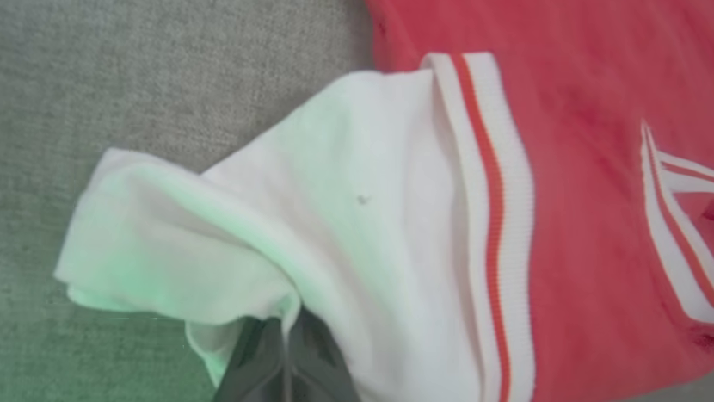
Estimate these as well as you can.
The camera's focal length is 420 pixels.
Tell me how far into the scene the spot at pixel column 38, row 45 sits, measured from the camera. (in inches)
3.7 inches
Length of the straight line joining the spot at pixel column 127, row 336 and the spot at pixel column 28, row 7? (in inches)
3.2 inches
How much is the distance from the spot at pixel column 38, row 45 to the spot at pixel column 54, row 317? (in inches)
2.5 inches
